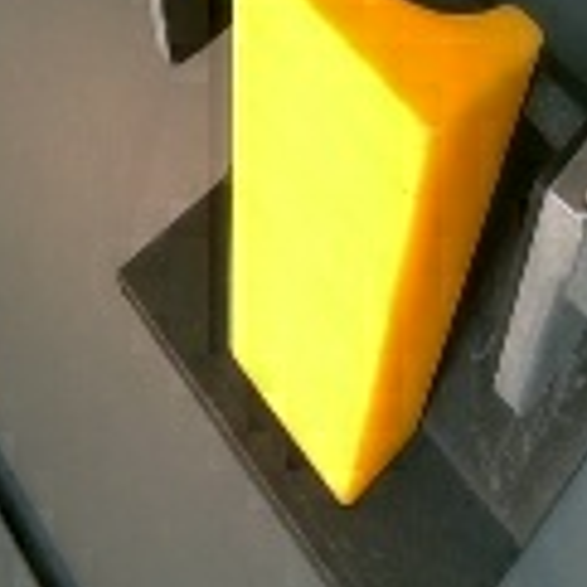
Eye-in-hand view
Looking at this photo, is pixel (550, 584) farther from the camera than pixel (7, 118)? Yes or no?
no
What is the distance between pixel (356, 2) and pixel (7, 118), measured point to point?
Looks like 22.1cm.
What is the depth value of pixel (55, 443)?
It's roughly 29.9cm from the lens.
